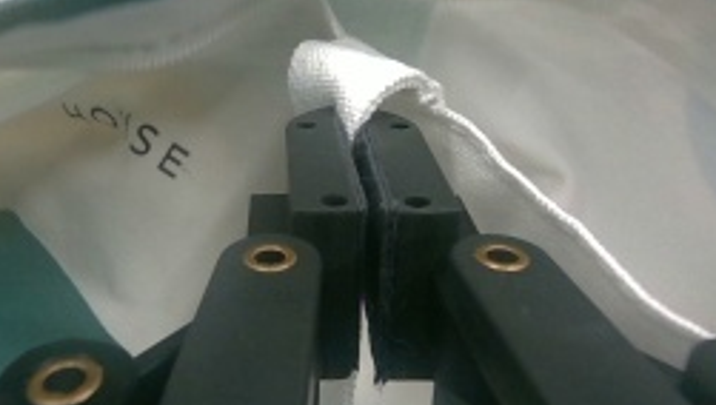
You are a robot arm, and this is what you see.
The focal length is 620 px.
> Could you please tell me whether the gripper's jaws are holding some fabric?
Yes, they are pinching a fold of white fabric.
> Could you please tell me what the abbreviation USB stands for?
Universal Serial Bus
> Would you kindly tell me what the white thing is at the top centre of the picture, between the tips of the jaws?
It is a folded piece of white woven fabric.
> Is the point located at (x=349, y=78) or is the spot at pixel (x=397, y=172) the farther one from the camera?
the point located at (x=349, y=78)
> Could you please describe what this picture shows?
A black two-fingered gripper with brass-coloured rings at its joints is pinching the edge of a pale piece of fabric that has some dark lettering on it.
